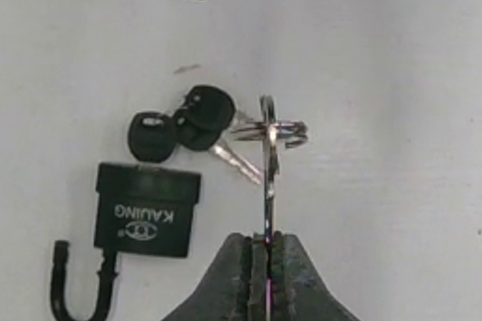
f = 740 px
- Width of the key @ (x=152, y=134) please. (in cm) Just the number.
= 2.6
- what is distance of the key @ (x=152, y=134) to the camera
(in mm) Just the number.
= 407
